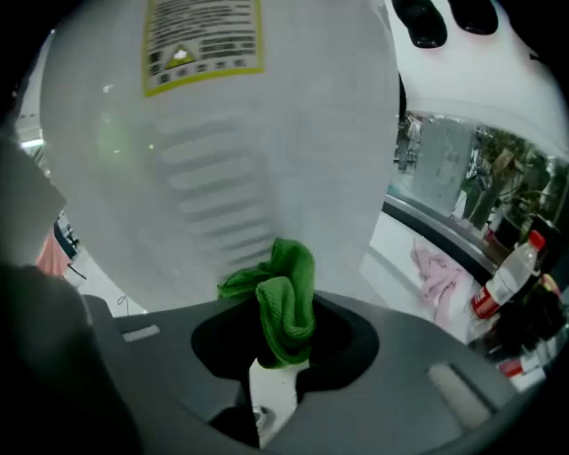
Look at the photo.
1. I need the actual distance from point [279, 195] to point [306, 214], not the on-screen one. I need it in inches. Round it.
1 inch.
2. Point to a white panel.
[222, 169]
